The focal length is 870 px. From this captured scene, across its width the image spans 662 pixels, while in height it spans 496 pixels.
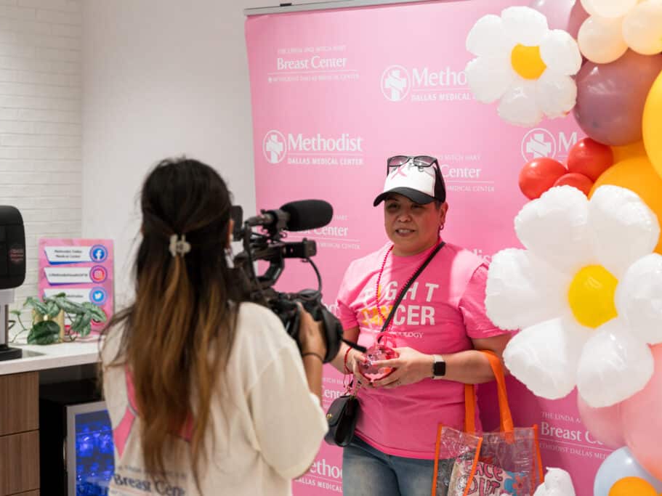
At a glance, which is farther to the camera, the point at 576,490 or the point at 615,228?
the point at 576,490

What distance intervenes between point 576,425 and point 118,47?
325 cm

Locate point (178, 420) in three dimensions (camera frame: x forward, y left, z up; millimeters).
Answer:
(1633, 287, -325)

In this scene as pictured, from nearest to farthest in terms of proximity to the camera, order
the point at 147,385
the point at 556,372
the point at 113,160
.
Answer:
1. the point at 147,385
2. the point at 556,372
3. the point at 113,160

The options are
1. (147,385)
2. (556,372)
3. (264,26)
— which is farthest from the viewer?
(264,26)

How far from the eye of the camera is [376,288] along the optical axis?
2.78 meters

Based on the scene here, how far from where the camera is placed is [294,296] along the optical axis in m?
1.95

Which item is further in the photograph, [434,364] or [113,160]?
[113,160]

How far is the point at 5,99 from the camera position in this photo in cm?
471

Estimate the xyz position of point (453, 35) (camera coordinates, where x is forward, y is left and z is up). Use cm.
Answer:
(290, -41, 71)

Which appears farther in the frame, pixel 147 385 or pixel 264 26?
pixel 264 26

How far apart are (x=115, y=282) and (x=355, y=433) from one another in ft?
7.64

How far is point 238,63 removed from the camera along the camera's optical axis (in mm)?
4103

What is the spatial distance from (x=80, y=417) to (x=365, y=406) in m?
1.87

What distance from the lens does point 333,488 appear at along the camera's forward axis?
3313 millimetres

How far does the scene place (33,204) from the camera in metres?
4.83

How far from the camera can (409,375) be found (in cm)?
254

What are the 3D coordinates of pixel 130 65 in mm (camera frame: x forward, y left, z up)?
(4661, 1077, 979)

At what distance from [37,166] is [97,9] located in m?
0.95

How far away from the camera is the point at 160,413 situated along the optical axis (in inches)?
63.5

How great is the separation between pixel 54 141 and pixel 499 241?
3017 mm

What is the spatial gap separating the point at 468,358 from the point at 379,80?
1.08 m

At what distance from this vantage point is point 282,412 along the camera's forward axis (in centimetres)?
164
